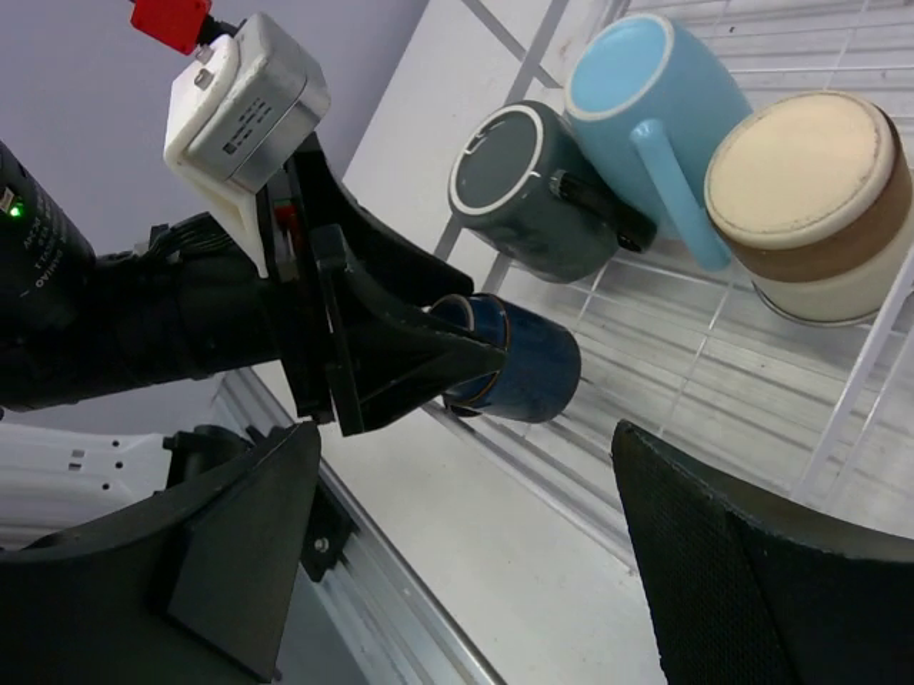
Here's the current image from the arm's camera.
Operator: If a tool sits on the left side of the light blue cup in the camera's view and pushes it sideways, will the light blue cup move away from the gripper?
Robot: yes
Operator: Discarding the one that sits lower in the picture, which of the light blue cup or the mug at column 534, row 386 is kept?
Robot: the light blue cup
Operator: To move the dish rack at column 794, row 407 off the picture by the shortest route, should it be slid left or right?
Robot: right
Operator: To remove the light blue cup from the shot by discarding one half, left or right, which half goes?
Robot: right
